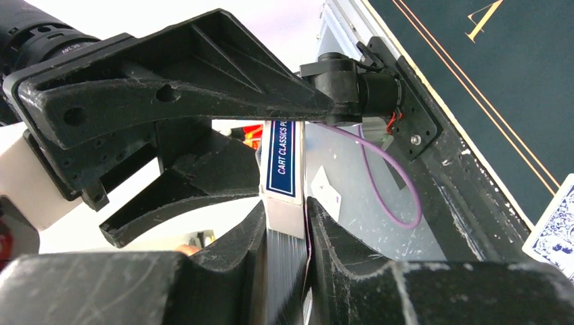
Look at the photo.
Query: Would the gripper have to move left or right to meet the playing card at 549,244?
Result: Right
Query: How far ahead of the fingertips is the playing card at 549,244, measured along the gripper's pointing direction?
Result: 0.046 m
